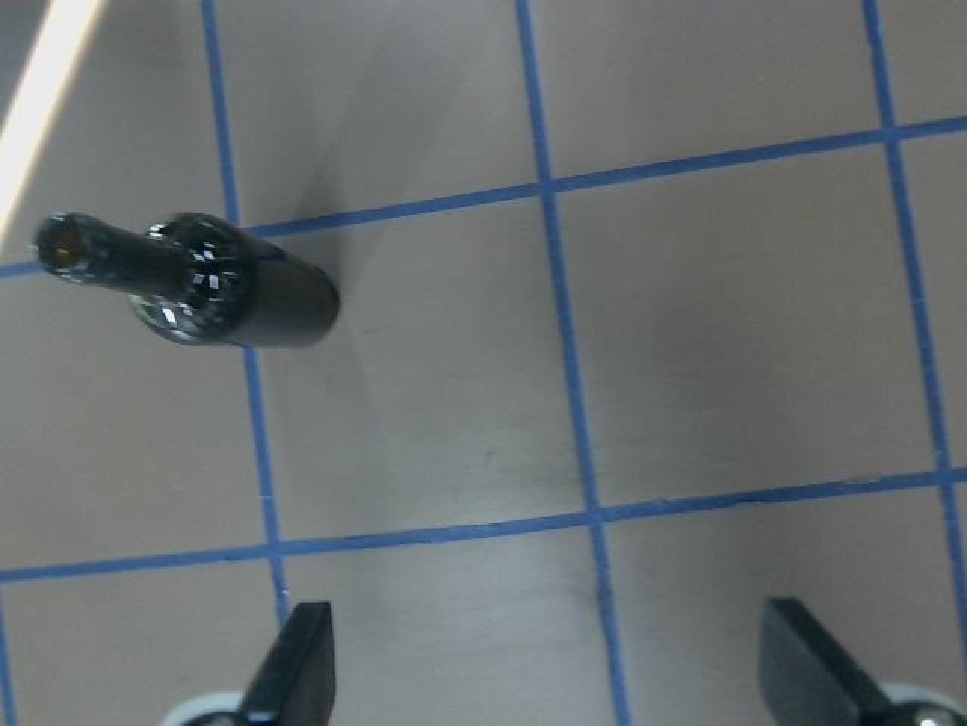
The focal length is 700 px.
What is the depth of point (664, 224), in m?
0.499
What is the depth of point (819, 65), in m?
0.488
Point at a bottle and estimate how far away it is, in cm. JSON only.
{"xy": [206, 283], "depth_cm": 34.6}
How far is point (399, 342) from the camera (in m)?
0.519
